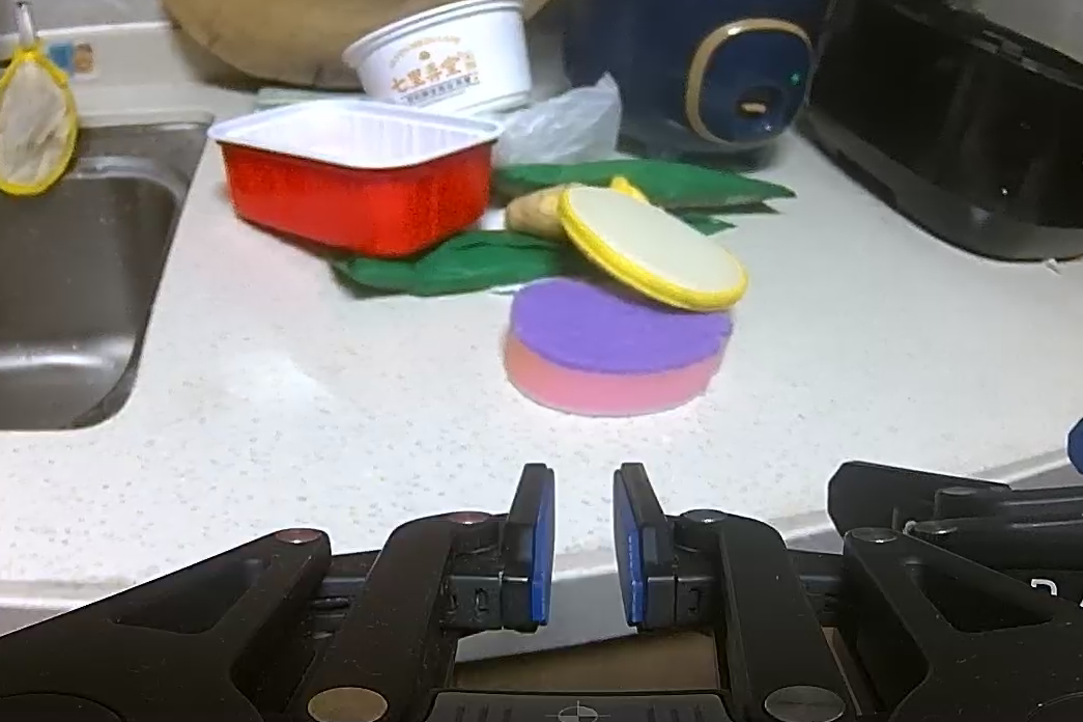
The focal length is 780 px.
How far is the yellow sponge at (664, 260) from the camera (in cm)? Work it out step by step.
Actual size: about 10.9 cm
Edges: (559, 196), (736, 304)
Size in pixels = sqrt((736 - 559)^2 + (304 - 196)^2) = 207 px
Depth = focal length * actual size / size in pixels = 780 * 10.9 / 207 = 41.1 cm
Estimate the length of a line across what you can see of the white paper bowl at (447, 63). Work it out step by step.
Actual size: about 12.9 cm
Edges: (353, 71), (528, 50)
Size in pixels = sqrt((528 - 353)^2 + (71 - 50)^2) = 176 px
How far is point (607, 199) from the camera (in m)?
0.436
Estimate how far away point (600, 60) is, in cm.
60.1
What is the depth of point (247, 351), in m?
0.360
